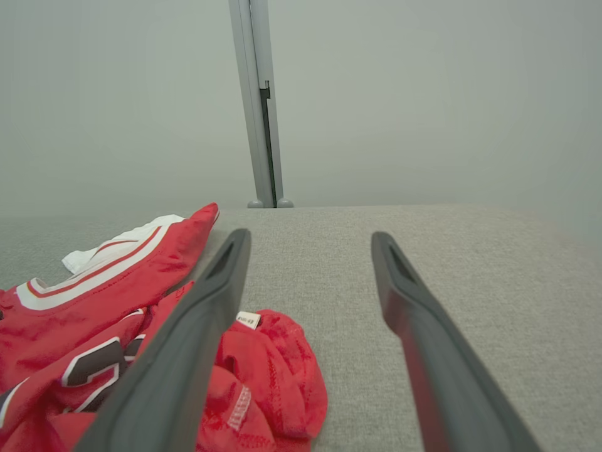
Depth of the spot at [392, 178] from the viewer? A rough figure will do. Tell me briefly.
Maybe 66cm.
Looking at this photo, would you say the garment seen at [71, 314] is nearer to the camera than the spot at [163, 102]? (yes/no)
Yes.
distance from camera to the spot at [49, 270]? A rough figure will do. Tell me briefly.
About 32cm from the camera.
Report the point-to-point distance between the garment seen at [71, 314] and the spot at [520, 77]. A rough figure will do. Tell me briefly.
roughly 73cm
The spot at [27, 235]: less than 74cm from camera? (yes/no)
Yes.
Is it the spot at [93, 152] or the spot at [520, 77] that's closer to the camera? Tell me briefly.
The spot at [520, 77].
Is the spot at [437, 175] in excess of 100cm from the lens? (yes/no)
No.
